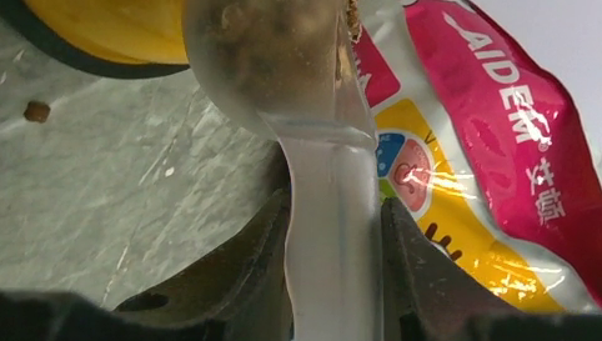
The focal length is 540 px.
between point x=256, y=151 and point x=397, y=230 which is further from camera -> point x=256, y=151
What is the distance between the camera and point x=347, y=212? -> about 12.9 cm
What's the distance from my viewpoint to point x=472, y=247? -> about 32.6 cm
